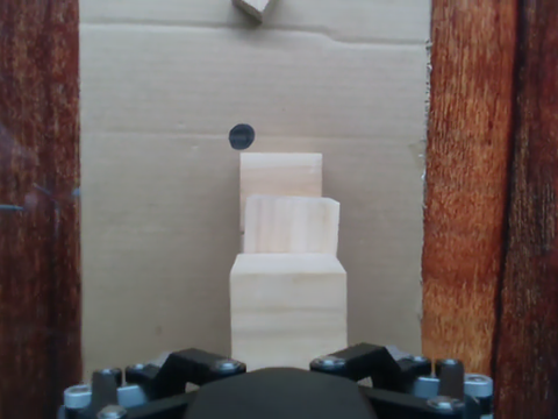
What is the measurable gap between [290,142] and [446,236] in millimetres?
159

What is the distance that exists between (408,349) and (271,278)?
0.236m

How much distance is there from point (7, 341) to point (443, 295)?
37.9cm

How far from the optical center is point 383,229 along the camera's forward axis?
0.448 meters

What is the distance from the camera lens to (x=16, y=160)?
445 mm

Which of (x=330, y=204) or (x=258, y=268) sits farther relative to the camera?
(x=330, y=204)

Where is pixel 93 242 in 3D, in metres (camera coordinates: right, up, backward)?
(-0.157, -0.028, -0.449)

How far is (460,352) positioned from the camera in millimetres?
464

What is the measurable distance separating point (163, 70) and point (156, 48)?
0.73 inches

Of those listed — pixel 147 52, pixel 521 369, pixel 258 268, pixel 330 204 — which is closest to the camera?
pixel 258 268

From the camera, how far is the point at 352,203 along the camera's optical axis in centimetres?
44.5

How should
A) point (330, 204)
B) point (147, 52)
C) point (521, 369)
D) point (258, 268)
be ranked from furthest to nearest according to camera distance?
point (521, 369)
point (147, 52)
point (330, 204)
point (258, 268)

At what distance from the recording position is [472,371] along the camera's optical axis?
46.7 centimetres

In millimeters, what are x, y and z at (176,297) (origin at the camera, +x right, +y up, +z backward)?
(-88, -75, -452)

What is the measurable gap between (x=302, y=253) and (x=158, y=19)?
0.238 m

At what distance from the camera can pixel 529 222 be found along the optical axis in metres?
0.456

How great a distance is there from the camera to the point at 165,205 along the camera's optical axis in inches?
17.49

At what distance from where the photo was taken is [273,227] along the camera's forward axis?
1.072ft

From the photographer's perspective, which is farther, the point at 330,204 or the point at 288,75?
the point at 288,75

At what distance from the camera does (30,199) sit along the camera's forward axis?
0.448 metres

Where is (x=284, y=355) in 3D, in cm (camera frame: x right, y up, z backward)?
(0.3, -7.6, -27.4)

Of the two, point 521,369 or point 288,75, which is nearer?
point 288,75

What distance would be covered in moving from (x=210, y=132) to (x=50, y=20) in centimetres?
15.9
